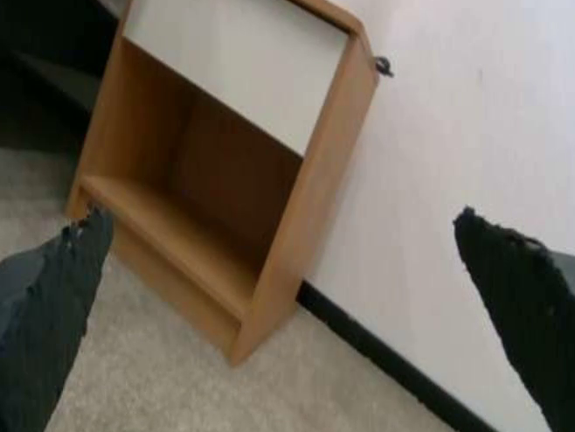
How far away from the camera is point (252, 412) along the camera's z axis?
61.9 centimetres

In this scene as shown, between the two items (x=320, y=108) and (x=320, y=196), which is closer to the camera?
(x=320, y=108)

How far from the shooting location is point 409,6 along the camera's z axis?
97.5 cm

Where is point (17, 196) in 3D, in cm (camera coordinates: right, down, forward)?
(-49.3, -2.8, 73.3)

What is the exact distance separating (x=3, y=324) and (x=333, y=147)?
666mm

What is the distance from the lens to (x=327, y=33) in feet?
2.022

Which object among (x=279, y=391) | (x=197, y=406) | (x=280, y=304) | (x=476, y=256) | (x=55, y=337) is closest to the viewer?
(x=55, y=337)

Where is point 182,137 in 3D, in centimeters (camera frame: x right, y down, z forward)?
(-25.9, -14.4, 102.2)

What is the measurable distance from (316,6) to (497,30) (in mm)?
512

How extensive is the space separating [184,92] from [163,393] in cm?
57.7

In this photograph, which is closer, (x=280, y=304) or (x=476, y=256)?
(x=476, y=256)

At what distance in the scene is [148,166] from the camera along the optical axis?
36.79 inches

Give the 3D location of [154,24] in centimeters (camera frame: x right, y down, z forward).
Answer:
(-22.1, -23.7, 68.8)

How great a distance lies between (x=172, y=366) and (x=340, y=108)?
385 mm

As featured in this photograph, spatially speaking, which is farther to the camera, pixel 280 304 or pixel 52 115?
pixel 52 115

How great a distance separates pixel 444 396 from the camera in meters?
0.944

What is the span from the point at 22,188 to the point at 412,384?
34.08 inches

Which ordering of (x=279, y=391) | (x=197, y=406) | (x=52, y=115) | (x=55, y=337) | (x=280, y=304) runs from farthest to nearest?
1. (x=52, y=115)
2. (x=280, y=304)
3. (x=279, y=391)
4. (x=197, y=406)
5. (x=55, y=337)

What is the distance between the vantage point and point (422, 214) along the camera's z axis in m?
0.964

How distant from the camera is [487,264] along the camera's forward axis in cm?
11.6

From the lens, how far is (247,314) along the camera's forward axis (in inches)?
26.54

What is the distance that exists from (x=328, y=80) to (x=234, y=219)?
45.1 cm

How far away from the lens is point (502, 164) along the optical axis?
92.3 centimetres
